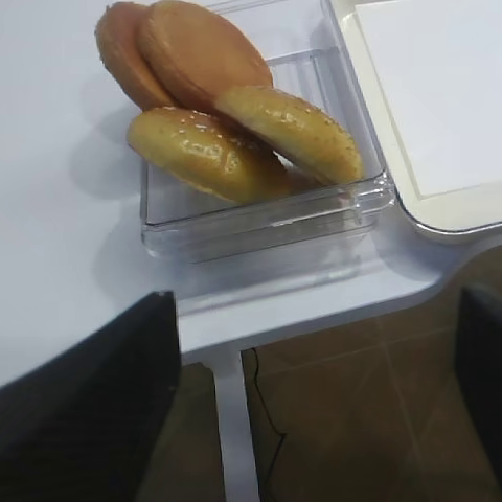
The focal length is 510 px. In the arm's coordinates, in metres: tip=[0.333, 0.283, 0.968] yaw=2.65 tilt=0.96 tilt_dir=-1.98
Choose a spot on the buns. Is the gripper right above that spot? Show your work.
Buns: pixel (279, 130)
Going straight down, the gripper lands at: (346, 459)
Error right in the picture ≈ -0.023 m
Error up in the picture ≈ 0.135 m
Picture right, in the arm's axes = (cos(yaw), sin(yaw)) = (cos(2.65), sin(2.65)) = (-0.882, 0.472)
Picture up, in the arm's axes = (-sin(yaw), cos(yaw)) = (-0.472, -0.882)
Move = error right × picture right + error up × picture up = -0.023 × (-0.882, 0.472) + 0.135 × (-0.472, -0.882) = (-0.043, -0.130) m
New position = tip + move = (0.333, 0.283) + (-0.043, -0.130) = (0.290, 0.153) m
Distance to move = √((-0.043)² + (-0.130)²) = 0.137 m
Lined up (within 0.02 m)? 0.137 ≥ 0.02, so no
